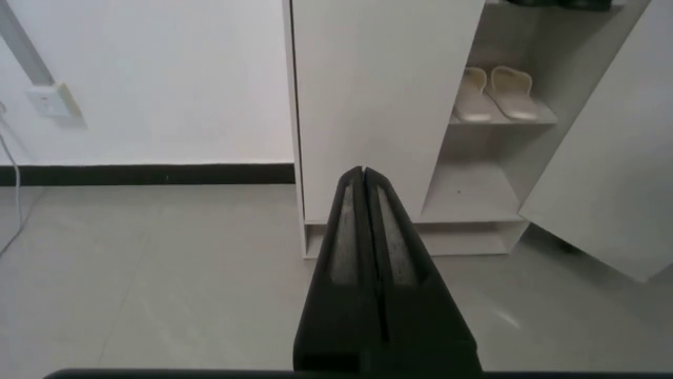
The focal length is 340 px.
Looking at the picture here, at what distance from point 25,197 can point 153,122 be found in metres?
0.398

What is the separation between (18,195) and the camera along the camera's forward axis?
0.858 meters

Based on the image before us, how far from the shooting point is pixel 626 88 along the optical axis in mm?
477

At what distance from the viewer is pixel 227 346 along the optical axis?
0.627 m

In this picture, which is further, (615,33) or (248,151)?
(248,151)

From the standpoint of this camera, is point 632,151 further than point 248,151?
No

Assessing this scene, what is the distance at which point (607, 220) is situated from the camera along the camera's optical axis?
0.581m

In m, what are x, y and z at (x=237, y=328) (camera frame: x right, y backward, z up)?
(-0.185, -0.647, -0.253)

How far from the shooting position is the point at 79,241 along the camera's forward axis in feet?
2.527

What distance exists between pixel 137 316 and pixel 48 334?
15.3cm

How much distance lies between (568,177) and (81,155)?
1.033 metres

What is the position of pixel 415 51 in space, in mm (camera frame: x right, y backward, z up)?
(99, -428, 175)

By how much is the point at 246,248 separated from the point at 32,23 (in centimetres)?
56.9

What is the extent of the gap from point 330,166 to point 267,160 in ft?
1.144

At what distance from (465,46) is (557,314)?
567 mm

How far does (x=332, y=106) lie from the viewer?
1.543ft

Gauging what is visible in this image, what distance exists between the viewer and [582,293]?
71.8cm

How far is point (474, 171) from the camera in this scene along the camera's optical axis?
78.2cm

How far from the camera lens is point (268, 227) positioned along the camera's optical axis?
802 mm

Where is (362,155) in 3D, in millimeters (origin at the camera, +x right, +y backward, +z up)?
(41, -539, 59)

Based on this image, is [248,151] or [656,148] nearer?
[656,148]
